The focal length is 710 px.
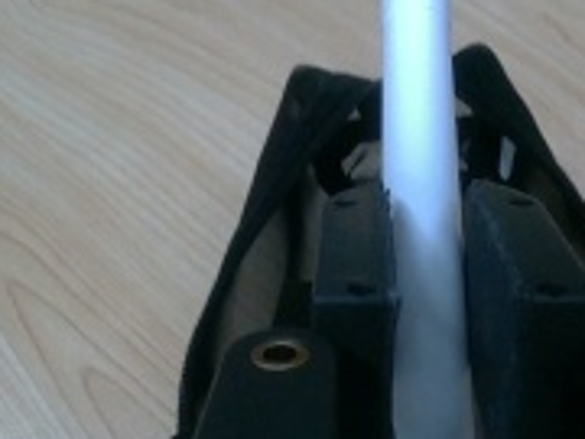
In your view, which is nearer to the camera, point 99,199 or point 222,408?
point 222,408

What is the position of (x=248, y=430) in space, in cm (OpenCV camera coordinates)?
(-0.4, 1.9, 6.3)

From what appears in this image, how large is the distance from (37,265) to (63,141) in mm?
58

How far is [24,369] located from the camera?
0.24 metres

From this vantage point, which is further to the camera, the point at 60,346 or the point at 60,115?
the point at 60,115

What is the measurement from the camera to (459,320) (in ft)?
0.32

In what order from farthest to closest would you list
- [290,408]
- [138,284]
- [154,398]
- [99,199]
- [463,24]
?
[463,24] → [99,199] → [138,284] → [154,398] → [290,408]

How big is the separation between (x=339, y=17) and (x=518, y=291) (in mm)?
252

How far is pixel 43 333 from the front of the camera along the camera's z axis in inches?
9.68

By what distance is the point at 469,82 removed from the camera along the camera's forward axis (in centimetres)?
19.6

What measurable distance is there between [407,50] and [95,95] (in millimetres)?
207

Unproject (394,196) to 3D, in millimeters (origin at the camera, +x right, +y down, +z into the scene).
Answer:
(17, -4, 113)

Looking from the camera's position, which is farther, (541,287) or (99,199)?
(99,199)

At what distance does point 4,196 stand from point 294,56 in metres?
0.13

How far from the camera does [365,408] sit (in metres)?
0.08

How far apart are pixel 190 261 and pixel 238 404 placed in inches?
7.39

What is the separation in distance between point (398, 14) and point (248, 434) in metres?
0.10

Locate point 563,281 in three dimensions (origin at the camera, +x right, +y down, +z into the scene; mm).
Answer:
(30, 7, 77)

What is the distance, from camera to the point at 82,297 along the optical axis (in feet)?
0.82

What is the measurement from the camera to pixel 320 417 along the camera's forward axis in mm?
65

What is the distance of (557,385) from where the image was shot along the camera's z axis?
0.08 metres

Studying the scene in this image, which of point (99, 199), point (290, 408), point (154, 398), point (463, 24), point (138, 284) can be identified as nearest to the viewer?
point (290, 408)

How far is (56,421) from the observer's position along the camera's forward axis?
228 millimetres
